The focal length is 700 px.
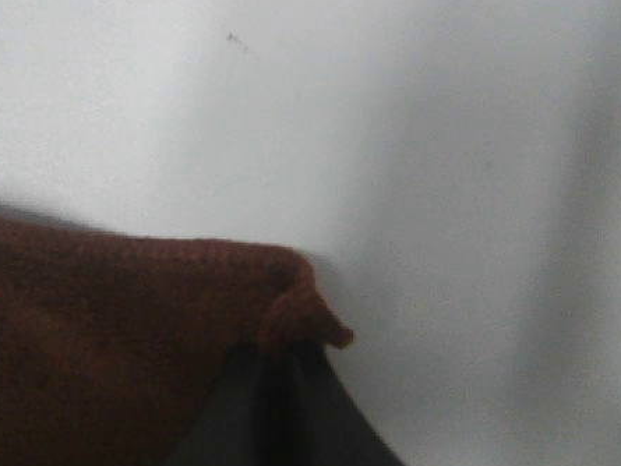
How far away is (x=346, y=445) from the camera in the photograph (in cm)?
8.6

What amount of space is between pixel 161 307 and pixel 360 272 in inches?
1.36

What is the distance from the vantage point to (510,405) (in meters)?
0.13

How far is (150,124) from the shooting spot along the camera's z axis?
115mm

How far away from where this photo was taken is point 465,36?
120mm

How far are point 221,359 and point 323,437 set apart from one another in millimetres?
35

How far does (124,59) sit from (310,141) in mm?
34

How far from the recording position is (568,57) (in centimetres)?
12.2

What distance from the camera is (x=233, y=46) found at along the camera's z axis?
0.379 ft

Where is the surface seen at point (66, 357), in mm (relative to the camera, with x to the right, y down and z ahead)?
(-40, 21, 114)

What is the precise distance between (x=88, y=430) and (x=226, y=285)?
33 mm

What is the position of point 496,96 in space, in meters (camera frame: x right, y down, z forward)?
(0.032, -0.023, 0.121)

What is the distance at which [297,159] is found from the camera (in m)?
0.12

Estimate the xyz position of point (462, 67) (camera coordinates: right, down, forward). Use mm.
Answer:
(26, -28, 120)

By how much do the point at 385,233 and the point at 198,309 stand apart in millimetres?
34

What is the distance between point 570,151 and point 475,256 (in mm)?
24

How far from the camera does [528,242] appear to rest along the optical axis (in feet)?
0.41

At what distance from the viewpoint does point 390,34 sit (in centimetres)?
11.8
